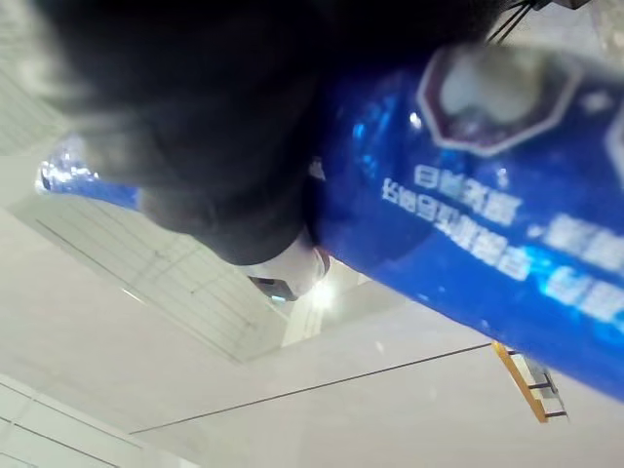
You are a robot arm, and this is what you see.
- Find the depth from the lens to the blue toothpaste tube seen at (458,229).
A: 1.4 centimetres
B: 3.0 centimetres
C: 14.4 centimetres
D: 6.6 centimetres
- D: 6.6 centimetres
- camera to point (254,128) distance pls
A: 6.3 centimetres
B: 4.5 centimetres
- A: 6.3 centimetres
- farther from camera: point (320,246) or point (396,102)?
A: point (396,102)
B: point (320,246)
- B: point (320,246)
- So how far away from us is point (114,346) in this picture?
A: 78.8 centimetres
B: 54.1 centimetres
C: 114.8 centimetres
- A: 78.8 centimetres
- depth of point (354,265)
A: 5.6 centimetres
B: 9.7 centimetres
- B: 9.7 centimetres
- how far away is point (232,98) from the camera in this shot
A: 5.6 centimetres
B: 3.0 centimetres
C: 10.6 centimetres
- A: 5.6 centimetres
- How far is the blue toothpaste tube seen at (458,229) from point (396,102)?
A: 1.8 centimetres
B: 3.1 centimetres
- B: 3.1 centimetres
